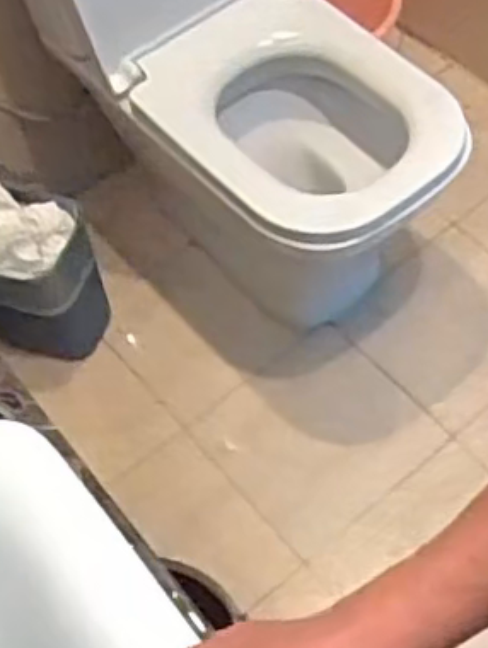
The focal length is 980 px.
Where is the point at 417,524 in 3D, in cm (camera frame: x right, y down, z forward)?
(22.8, 26.3, 128.3)

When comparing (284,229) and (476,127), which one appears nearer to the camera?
(284,229)

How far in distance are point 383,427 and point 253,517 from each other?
0.216m

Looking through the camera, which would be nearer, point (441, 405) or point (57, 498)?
point (57, 498)

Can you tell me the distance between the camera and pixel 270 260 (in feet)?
4.658

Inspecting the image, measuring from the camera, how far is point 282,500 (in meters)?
1.314

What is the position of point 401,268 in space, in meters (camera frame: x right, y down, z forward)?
(0.232, -0.081, 1.425)

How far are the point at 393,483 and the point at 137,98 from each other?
60.0 cm

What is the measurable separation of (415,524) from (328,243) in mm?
420

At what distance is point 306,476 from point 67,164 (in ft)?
1.839

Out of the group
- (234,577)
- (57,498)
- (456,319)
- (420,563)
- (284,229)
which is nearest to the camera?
(420,563)

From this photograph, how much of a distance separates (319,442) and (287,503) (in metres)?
0.096

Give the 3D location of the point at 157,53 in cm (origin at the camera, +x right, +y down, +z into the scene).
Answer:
(-10.4, -32.9, 119.0)

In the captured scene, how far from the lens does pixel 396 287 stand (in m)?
1.425

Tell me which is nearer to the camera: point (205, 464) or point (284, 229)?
point (284, 229)

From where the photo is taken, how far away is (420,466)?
1.308 metres

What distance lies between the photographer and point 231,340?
1.419 meters

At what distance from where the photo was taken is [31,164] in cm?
141.7

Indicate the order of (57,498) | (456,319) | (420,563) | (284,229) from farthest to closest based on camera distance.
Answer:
(456,319)
(284,229)
(57,498)
(420,563)

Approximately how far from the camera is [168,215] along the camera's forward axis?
1.462 meters

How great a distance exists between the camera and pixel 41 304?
4.406 feet

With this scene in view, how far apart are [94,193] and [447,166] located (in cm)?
57.4

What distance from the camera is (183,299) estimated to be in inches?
57.38
